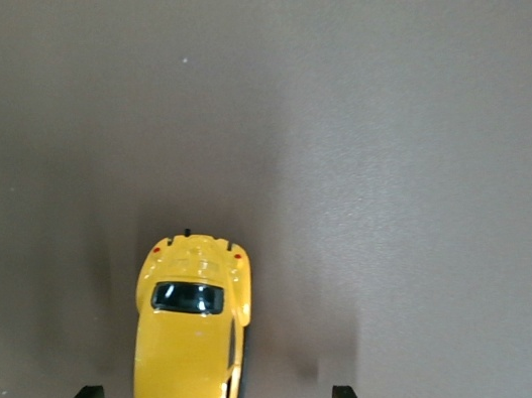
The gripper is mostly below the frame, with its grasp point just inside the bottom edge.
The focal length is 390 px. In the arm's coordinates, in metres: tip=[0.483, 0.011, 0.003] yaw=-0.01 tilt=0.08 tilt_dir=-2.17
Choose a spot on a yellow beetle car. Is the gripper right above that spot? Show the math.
Yellow beetle car: pixel (194, 284)
Spot straight below the gripper: (218, 393)
Error right in the image ≈ -0.003 m
Error up in the image ≈ 0.055 m
Image right, in the arm's axes = (cos(yaw), sin(yaw)) = (cos(-0.01), sin(-0.01)) = (1.000, -0.010)
Image up, in the arm's axes = (-sin(yaw), cos(yaw)) = (0.010, 1.000)
Move = error right × image right + error up × image up = -0.003 × (1.000, -0.010) + 0.055 × (0.010, 1.000) = (-0.002, 0.055) m
New position = tip + move = (0.483, 0.011) + (-0.002, 0.055) = (0.481, 0.066) m
Length of the move = √((-0.002)² + 0.055²) = 0.055 m
Lined up (within 0.02 m)? 0.055 ≥ 0.02, so no
